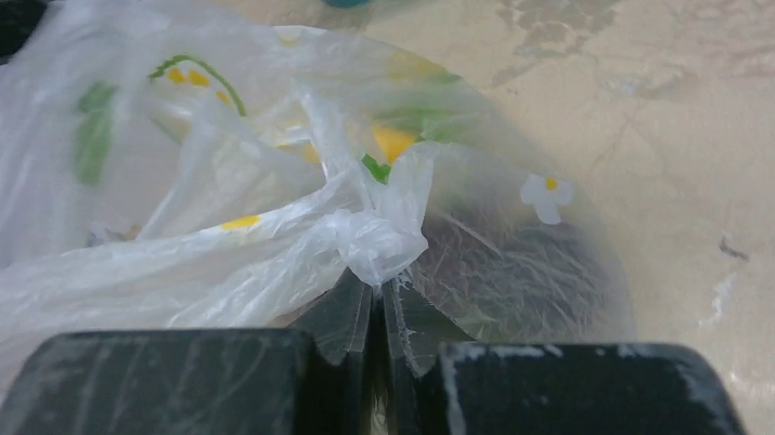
How far should the end effector advance along its axis to be level with the bag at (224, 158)? (in inches) 2.0 in
Left or right: where is the bag relative to the jaws? left
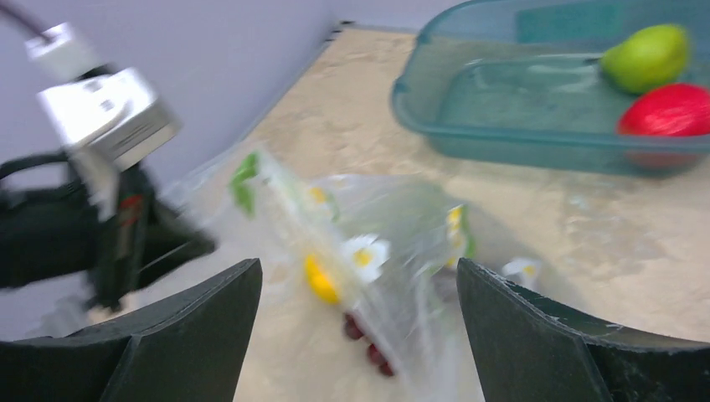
How far should the end effector advance along its axis to be level with the red fruit at (669, 113)? (in inches) 8.1 in
Left or right: where is the red fruit at (669, 113) relative to the jaws? right
